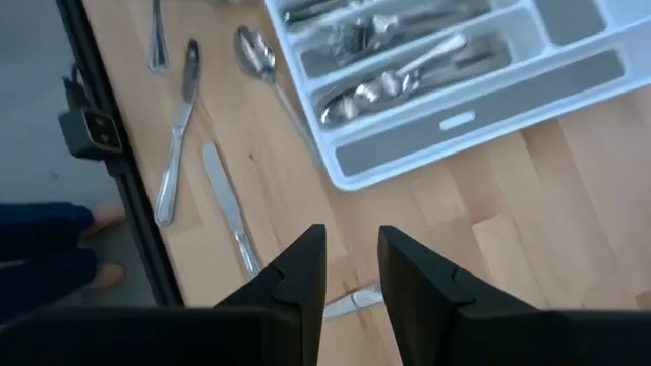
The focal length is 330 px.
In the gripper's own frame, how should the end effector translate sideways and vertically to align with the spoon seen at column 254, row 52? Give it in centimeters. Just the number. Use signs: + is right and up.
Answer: [-9.0, 6.3]
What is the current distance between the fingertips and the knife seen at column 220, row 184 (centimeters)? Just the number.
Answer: 29.2
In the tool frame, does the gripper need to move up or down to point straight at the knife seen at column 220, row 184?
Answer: down
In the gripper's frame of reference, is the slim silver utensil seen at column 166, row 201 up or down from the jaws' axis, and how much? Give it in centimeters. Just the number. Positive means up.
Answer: -9.4
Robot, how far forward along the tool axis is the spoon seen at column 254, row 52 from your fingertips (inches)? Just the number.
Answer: 11.8
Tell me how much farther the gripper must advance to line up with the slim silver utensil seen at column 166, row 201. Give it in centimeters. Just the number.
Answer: 24.2
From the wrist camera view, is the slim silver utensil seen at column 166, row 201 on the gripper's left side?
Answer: yep
